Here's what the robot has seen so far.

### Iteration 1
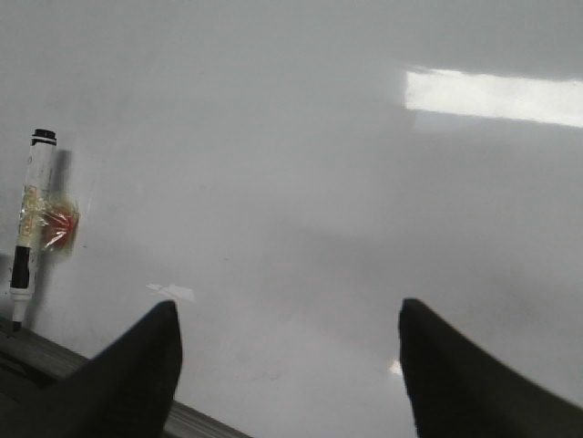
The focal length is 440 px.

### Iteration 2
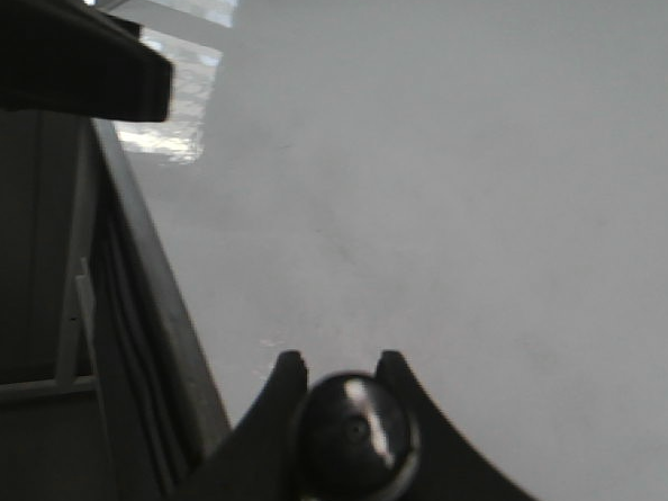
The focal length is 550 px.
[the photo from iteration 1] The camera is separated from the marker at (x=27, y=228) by 322 mm.
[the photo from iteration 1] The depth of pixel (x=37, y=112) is 366 mm.
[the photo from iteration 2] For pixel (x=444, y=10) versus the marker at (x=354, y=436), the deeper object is pixel (x=444, y=10).
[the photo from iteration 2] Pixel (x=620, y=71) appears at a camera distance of 370 mm.
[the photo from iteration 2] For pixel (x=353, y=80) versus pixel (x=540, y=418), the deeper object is pixel (x=353, y=80).
